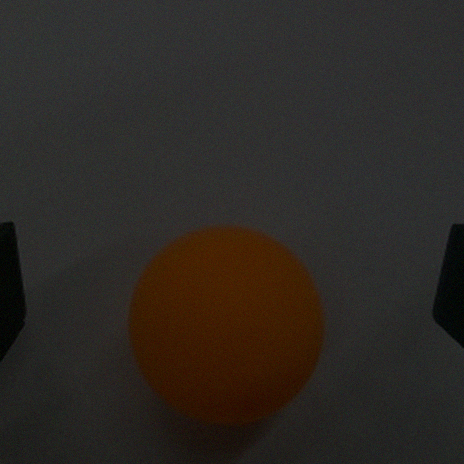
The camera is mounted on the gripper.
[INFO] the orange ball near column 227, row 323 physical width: 3.8 cm
